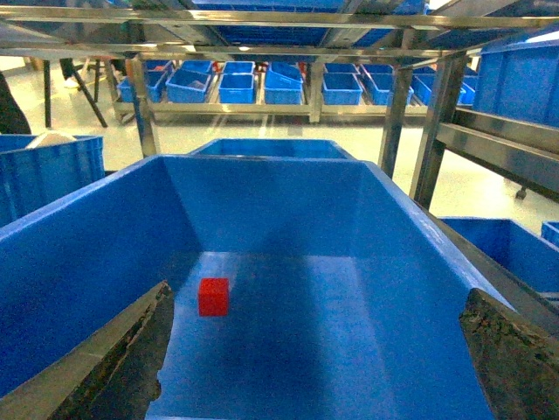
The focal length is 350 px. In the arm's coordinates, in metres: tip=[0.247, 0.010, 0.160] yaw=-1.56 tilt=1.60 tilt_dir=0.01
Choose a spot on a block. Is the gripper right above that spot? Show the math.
Block: at (213, 297)
Spot straight below the gripper: below the picture
Offset right in the picture ≈ -0.100 m
Offset up in the picture ≈ 0.254 m
Picture right, in the arm's axes = (cos(yaw), sin(yaw)) = (cos(-1.56), sin(-1.56)) = (0.011, -1.000)
Picture up, in the arm's axes = (-sin(yaw), cos(yaw)) = (1.000, 0.011)
Move = offset right × picture right + offset up × picture up = -0.100 × (0.011, -1.000) + 0.254 × (1.000, 0.011) = (0.253, 0.103) m
Goal = tip + move = (0.247, 0.010) + (0.253, 0.103) = (0.500, 0.113) m
Distance to move = √(0.253² + 0.103²) = 0.273 m
Lined up (within 0.02 m)? 0.273 ≥ 0.02, so no
